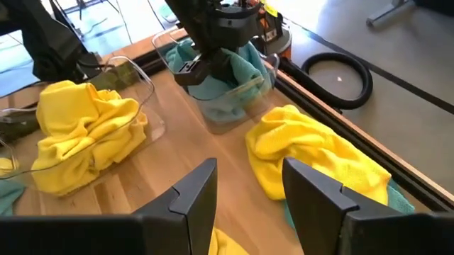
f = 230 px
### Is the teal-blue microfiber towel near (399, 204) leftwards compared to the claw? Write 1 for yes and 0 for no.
0

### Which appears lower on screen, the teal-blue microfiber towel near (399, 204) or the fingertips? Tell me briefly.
The teal-blue microfiber towel near (399, 204) is lower in the picture.

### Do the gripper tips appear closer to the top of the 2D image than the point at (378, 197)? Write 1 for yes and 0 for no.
1.

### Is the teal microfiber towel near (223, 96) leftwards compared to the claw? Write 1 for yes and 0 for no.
1

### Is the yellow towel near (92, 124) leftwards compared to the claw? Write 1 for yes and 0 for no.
1

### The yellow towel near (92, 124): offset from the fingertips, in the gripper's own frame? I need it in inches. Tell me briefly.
Go 10.0 inches left, 3.1 inches down and 11.0 inches forward.

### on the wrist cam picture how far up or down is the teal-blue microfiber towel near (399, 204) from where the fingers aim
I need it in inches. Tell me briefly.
A correction of 6.0 inches down.

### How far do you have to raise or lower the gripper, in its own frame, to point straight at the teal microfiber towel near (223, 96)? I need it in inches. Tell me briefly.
Shift 1.1 inches down.

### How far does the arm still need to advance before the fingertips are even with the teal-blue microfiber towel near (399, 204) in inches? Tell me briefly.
I'd say 6.3 inches.

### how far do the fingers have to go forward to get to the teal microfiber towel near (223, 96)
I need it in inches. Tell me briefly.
Something like 10.6 inches.

